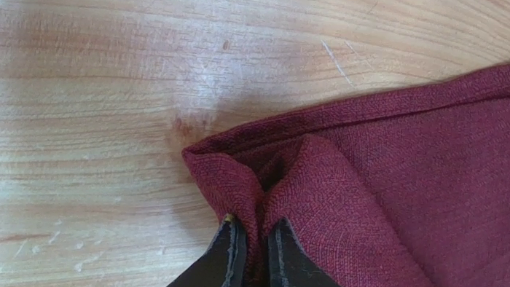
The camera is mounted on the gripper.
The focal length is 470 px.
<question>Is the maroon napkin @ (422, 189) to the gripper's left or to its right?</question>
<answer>Right.</answer>
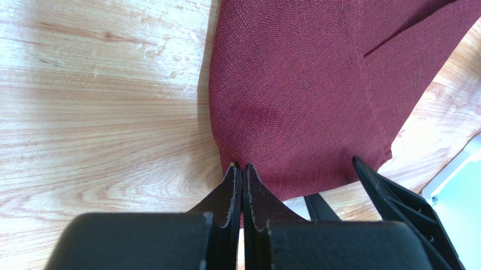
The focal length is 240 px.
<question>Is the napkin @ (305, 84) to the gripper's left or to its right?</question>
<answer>Right.</answer>
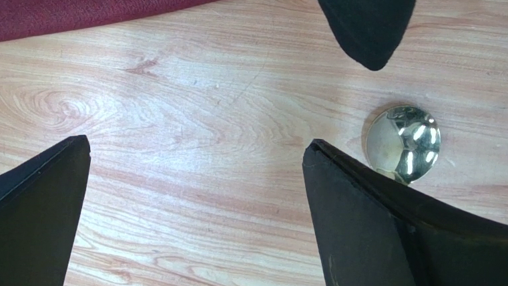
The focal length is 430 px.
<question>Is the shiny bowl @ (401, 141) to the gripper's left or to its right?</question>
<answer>Right.</answer>
